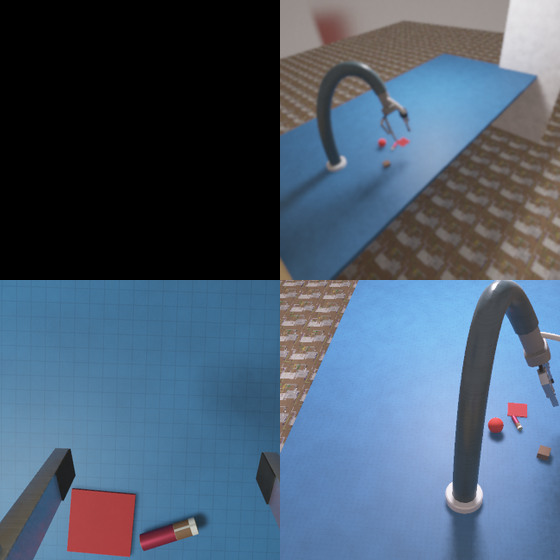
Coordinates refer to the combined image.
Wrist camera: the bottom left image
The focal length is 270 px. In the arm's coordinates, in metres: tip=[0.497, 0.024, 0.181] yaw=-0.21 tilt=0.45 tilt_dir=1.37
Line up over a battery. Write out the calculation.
Battery: at (168, 533)
Going straight down, the gripper lands at: (166, 437)
Gap right in the image ≈ 0.003 m
Gap up in the image ≈ -0.080 m
Image right, in the arm's axes = (cos(yaw), sin(yaw)) = (cos(-0.21), sin(-0.21)) = (0.978, -0.208)
Image up, in the arm's axes = (-sin(yaw), cos(yaw)) = (0.208, 0.978)
Move = gap right · image right + gap up · image up = 0.003 · (0.978, -0.208) + (-0.080) · (0.208, 0.978) = (-0.014, -0.079) m
Goal = tip + move = (0.497, 0.024) + (-0.014, -0.079) = (0.483, -0.055) m
Distance to move = √((-0.014)² + (-0.079)²) = 0.080 m
Lined up before the move (within 0.02 m)? 0.080 ≥ 0.02, so no
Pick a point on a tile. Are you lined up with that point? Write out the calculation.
Tile: at (100, 522)
Going straight down, the gripper lands at: (166, 437)
Gap right in the image ≈ -0.057 m
Gap up in the image ≈ -0.076 m
Image right, in the arm's axes = (cos(yaw), sin(yaw)) = (cos(-0.21), sin(-0.21)) = (0.978, -0.208)
Image up, in the arm's axes = (-sin(yaw), cos(yaw)) = (0.208, 0.978)
Move = gap right · image right + gap up · image up = -0.057 · (0.978, -0.208) + (-0.076) · (0.208, 0.978) = (-0.072, -0.062) m
Goal = tip + move = (0.497, 0.024) + (-0.072, -0.062) = (0.425, -0.038) m
Distance to move = √((-0.072)² + (-0.062)²) = 0.095 m
Lined up (within 0.02 m)? 0.095 ≥ 0.02, so no
